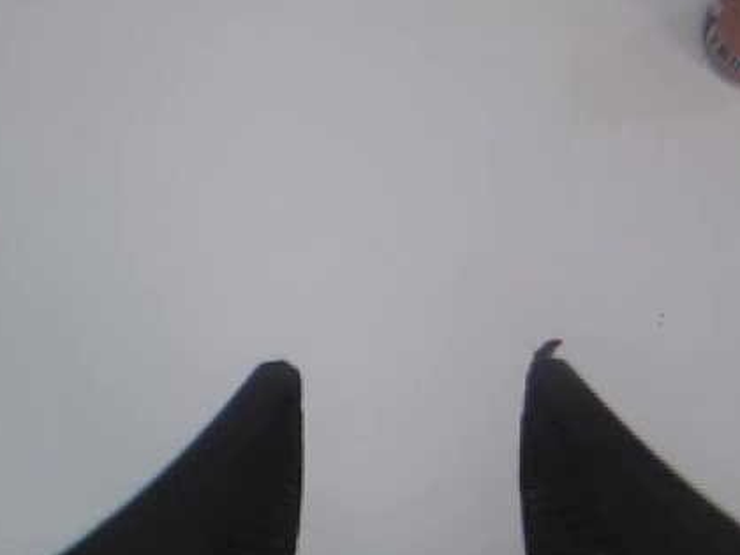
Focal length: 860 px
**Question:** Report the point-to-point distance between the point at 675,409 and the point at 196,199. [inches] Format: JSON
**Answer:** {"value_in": 9.9}

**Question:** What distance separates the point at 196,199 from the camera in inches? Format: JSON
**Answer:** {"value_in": 17.3}

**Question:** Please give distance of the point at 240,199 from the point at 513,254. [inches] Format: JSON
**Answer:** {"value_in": 5.5}

